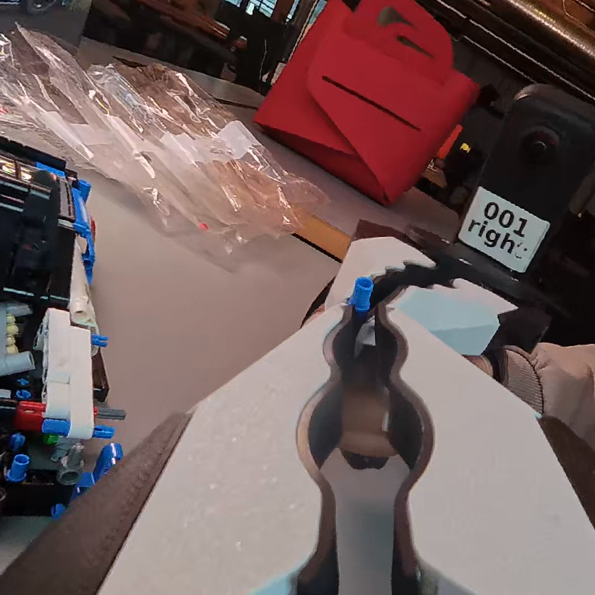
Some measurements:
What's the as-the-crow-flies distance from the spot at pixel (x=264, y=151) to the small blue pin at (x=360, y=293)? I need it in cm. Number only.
59.0
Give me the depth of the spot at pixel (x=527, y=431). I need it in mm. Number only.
86
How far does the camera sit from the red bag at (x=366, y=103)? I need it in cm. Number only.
101.2
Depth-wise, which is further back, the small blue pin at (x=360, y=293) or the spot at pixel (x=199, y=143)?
spot at pixel (x=199, y=143)
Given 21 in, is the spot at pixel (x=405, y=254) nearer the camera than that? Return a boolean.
True
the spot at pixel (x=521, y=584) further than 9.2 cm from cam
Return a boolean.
False
